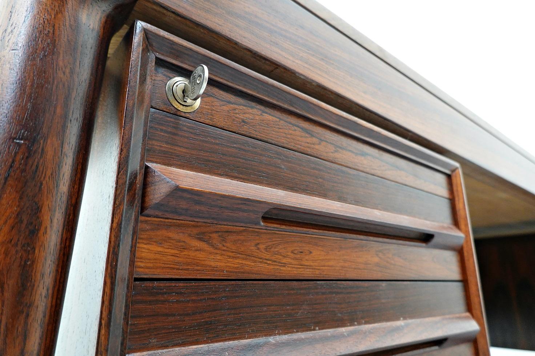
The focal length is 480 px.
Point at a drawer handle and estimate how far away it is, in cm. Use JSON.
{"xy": [337, 225], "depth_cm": 47.3}
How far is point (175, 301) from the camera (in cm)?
35.6
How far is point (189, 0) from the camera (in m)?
0.389
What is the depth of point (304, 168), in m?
0.460
